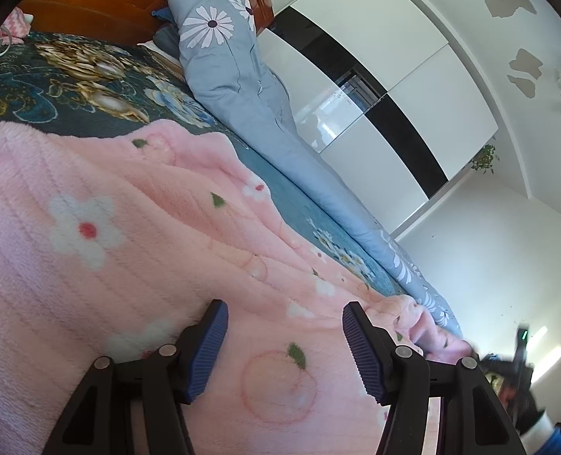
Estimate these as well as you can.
From this vantage point, how far off is the spot at 436,138, in feet?
5.4 feet
how far is it the spot at 454,155 to the spot at 110,85
Use feet.
7.8 feet
What distance is the spot at 110,85 from the camera at, in feet?
0.8 feet
how about the spot at 93,295, is it farther than 0.4 feet from the camera
no
Could you estimate how far the spot at 432,120 is from the camera, in feet?
5.2 feet
Which is closer to where the photo was taken from, the spot at 454,155 or the spot at 476,238?
the spot at 454,155
